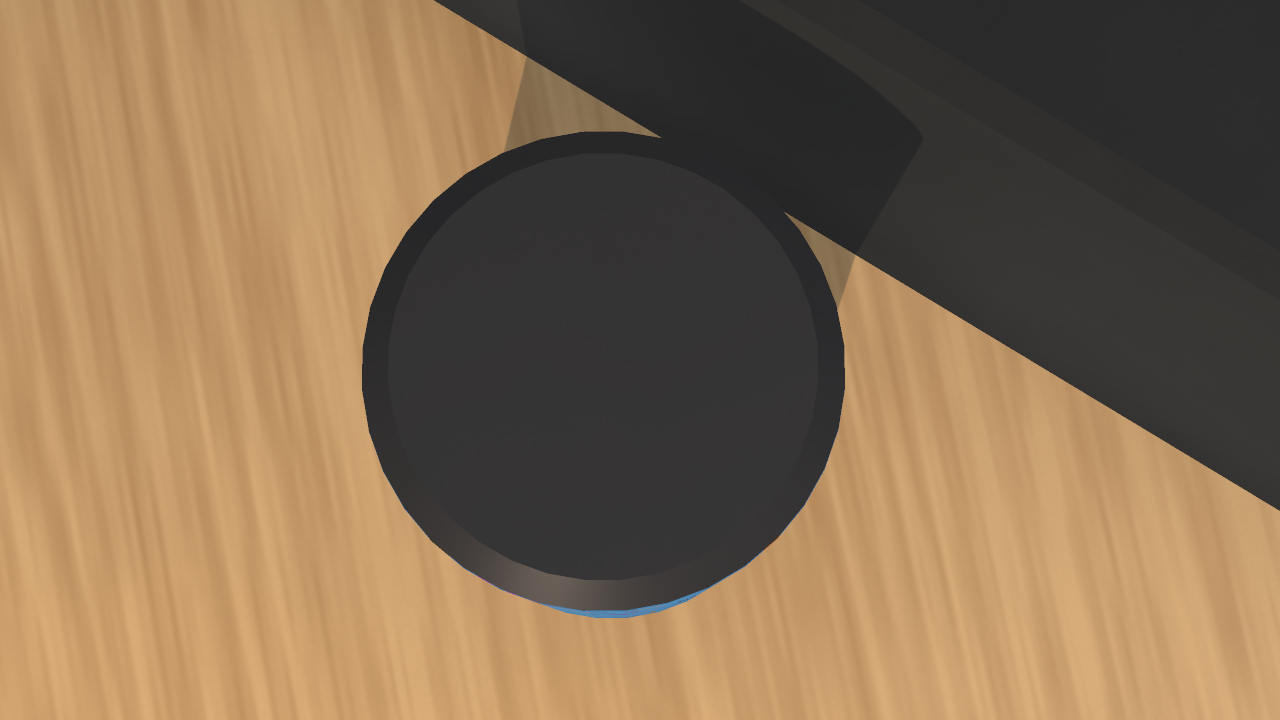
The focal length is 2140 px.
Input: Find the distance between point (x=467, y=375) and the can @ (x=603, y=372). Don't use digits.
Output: two centimetres
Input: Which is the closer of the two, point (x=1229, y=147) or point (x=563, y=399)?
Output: point (x=563, y=399)
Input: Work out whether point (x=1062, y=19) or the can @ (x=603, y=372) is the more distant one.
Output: point (x=1062, y=19)
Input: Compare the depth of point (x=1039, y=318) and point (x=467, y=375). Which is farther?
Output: point (x=1039, y=318)
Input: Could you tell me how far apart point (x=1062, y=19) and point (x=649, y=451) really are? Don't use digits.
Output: seventeen centimetres
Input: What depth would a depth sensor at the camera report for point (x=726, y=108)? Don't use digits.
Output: thirty-seven centimetres
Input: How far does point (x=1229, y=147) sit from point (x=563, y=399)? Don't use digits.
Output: eighteen centimetres
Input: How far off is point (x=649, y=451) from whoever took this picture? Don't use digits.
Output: twenty-nine centimetres
